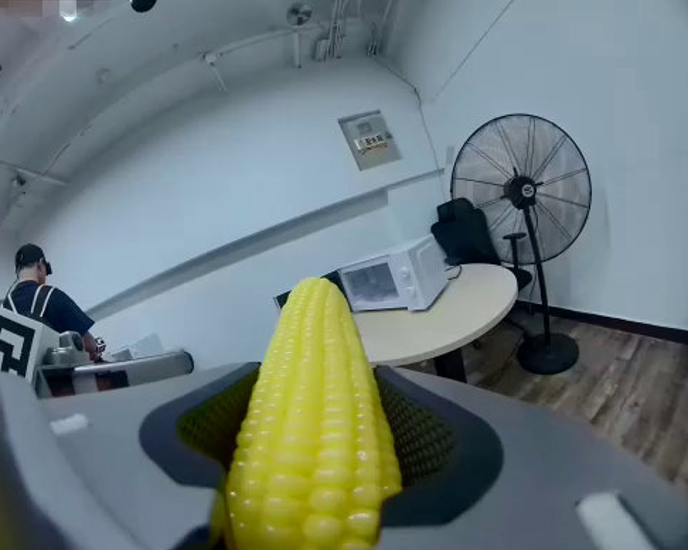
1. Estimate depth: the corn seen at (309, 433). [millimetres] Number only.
60
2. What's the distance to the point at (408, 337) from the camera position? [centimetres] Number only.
68.5
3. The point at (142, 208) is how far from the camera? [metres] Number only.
1.452
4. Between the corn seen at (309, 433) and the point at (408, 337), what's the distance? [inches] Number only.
26.8
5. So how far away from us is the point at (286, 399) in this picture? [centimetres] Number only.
6.9
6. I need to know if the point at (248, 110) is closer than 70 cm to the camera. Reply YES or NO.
NO.
